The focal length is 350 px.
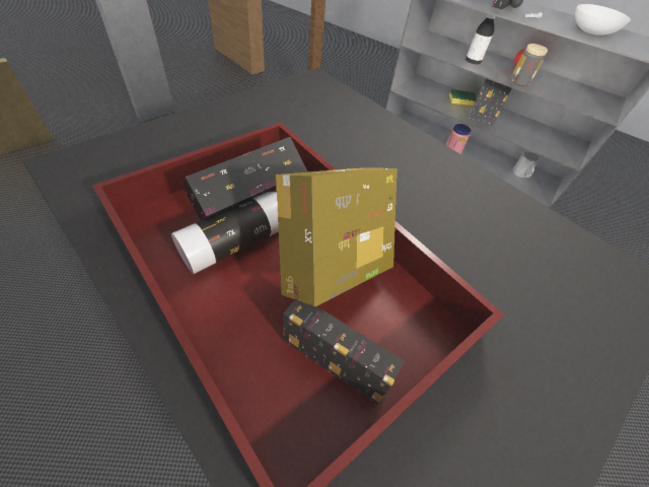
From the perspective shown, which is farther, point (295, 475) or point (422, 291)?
point (422, 291)

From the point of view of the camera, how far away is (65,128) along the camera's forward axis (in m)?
2.067

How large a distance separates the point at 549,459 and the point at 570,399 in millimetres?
104

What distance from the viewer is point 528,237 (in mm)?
740

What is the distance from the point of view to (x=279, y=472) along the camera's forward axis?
43.6 centimetres

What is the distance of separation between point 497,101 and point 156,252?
1.337m

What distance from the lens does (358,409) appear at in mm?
491

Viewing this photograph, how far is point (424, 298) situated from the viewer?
61.6 cm

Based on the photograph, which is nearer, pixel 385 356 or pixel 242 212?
pixel 385 356

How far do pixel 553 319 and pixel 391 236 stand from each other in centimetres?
32.5

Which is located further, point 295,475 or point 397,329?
point 397,329

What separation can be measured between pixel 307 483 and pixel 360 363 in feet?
0.521

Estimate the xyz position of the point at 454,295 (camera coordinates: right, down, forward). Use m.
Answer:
(0.215, 0.086, 0.576)

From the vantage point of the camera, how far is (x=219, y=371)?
506mm

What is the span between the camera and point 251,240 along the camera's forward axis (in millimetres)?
619

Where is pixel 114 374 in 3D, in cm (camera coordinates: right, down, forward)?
(-73.6, 45.9, 122.2)

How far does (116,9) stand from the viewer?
173.6 centimetres

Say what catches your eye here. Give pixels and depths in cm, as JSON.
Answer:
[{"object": "bottle", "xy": [227, 231], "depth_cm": 58.5}, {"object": "box", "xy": [241, 178], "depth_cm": 60.4}]
